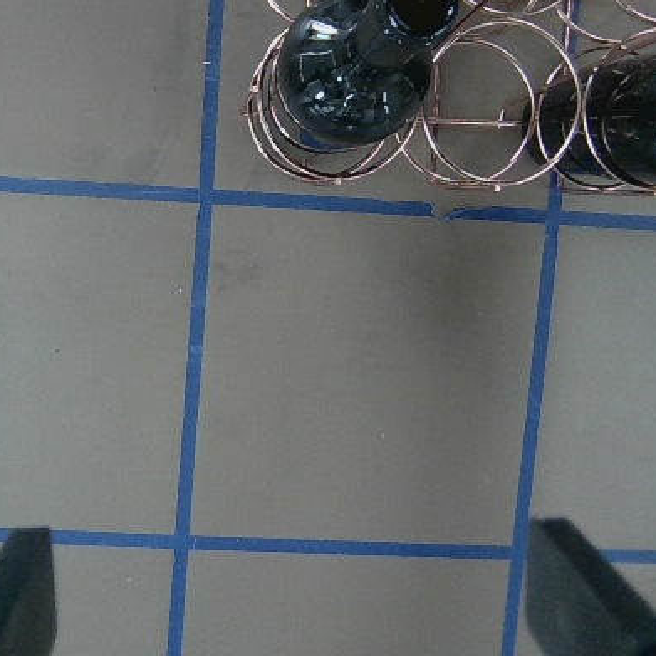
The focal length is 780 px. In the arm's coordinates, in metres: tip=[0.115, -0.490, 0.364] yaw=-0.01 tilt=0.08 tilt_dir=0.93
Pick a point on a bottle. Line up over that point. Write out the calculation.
Bottle: at (354, 52)
Where the gripper would land: (222, 323)
Gap right in the picture ≈ 0.050 m
Gap up in the picture ≈ 0.137 m
Picture right, in the arm's axes = (cos(yaw), sin(yaw)) = (cos(-0.01), sin(-0.01)) = (1.000, -0.010)
Picture up, in the arm's axes = (-sin(yaw), cos(yaw)) = (0.010, 1.000)
Move = gap right × picture right + gap up × picture up = 0.050 × (1.000, -0.010) + 0.137 × (0.010, 1.000) = (0.051, 0.137) m
New position = tip + move = (0.115, -0.490) + (0.051, 0.137) = (0.166, -0.353) m
Length of the move = √(0.051² + 0.137²) = 0.146 m
Lined up to begin with (within 0.02 m)? 0.146 ≥ 0.02, so no
